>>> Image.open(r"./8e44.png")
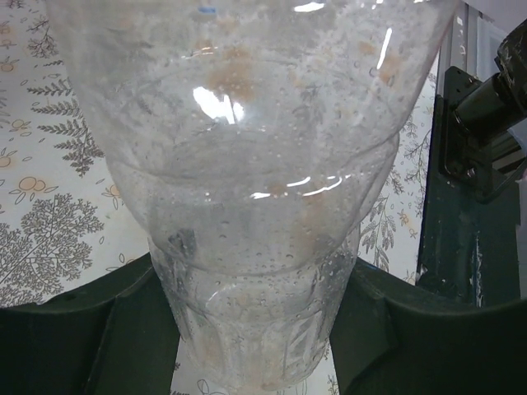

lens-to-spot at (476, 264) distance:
32.8 centimeters.
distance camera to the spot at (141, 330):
8.7 centimeters.
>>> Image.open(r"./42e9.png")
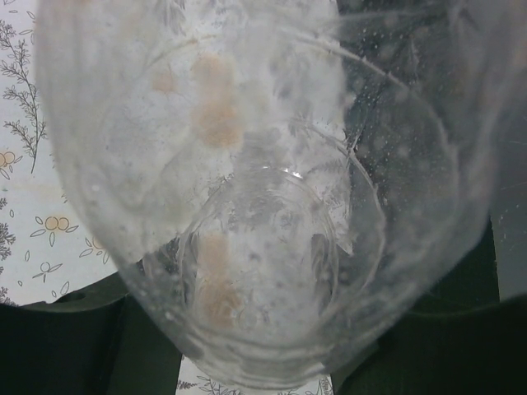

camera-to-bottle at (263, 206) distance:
25.3 centimeters.
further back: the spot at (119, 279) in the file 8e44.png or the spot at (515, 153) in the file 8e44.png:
The spot at (515, 153) in the file 8e44.png.
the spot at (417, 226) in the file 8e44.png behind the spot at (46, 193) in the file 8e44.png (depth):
9.3 centimeters.
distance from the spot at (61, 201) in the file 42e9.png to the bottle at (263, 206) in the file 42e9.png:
15.1 centimeters.
